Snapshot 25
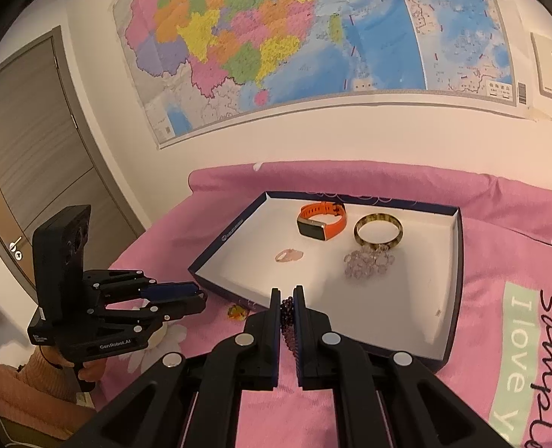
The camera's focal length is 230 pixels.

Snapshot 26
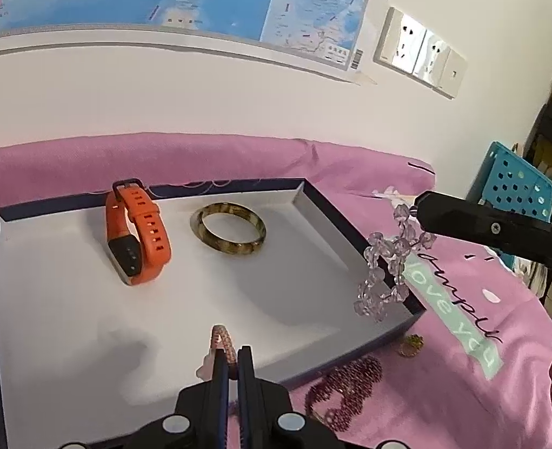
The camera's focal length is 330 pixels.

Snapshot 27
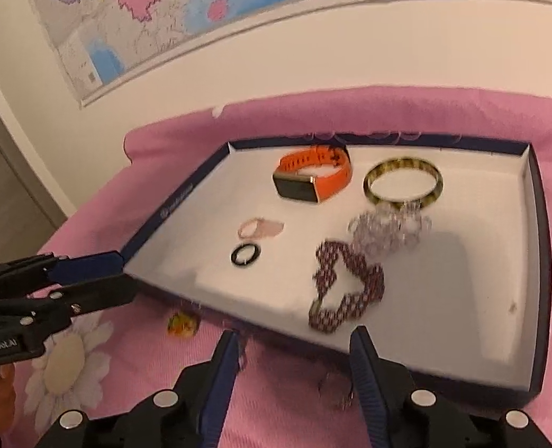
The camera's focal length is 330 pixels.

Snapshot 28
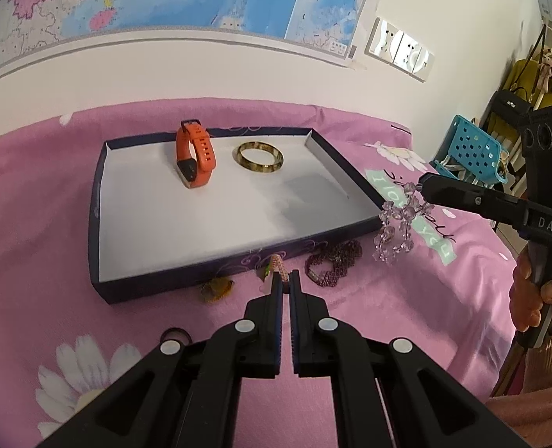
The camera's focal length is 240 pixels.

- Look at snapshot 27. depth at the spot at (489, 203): 0.193 meters.
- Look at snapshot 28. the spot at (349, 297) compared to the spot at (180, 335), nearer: The spot at (180, 335).
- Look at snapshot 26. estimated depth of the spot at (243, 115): 0.372 meters.
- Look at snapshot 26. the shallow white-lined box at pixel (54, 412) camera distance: 0.123 meters.
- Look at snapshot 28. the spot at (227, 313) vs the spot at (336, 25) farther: The spot at (336, 25).
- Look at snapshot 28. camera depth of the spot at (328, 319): 0.082 meters.
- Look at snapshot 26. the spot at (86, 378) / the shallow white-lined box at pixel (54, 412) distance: 0.028 meters.
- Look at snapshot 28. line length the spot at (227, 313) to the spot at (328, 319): 0.104 meters.
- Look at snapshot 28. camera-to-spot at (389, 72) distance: 0.417 meters.
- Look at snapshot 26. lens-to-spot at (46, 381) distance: 0.134 meters.
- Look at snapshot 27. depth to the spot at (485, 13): 0.198 meters.
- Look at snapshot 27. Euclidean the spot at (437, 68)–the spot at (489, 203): 0.155 meters.
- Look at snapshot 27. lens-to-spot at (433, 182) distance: 0.228 meters.
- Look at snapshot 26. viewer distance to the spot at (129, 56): 0.264 meters.
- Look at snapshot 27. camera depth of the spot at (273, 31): 0.327 meters.
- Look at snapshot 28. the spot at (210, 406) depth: 0.046 meters.
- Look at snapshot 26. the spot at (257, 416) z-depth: 0.076 meters.
